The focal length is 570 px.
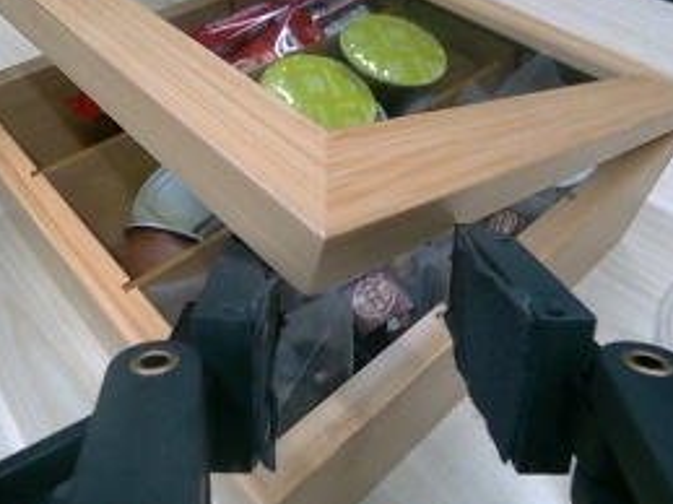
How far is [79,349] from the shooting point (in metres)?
0.241

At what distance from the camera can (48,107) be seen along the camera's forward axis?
0.853 feet

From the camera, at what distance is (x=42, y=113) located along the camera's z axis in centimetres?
26.0

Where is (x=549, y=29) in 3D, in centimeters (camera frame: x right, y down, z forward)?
(10.1, -10.5, 26.6)

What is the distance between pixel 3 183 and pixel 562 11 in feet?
1.418

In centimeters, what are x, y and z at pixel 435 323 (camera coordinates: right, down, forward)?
(2.9, 2.1, 16.8)

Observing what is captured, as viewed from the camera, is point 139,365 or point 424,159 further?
point 424,159

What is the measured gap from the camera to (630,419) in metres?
0.060

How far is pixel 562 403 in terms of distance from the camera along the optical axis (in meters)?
0.075

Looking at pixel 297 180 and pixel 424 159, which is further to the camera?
pixel 424 159

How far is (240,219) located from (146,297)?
0.093m

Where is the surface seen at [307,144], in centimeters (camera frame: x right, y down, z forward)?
(-0.5, -1.9, 9.9)

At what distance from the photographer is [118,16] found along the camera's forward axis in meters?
0.143

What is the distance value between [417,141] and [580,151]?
2.94 inches

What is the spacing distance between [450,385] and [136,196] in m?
0.150

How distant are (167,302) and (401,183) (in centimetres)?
10.9

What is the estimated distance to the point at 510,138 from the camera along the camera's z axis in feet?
0.480

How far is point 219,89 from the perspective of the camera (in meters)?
0.113

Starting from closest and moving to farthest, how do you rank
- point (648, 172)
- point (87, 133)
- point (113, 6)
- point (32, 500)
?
point (32, 500) < point (113, 6) < point (648, 172) < point (87, 133)

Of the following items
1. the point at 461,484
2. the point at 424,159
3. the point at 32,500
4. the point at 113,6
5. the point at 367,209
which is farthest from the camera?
the point at 461,484

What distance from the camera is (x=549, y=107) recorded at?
0.585 feet

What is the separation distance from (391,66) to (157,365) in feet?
0.722

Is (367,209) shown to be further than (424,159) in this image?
No
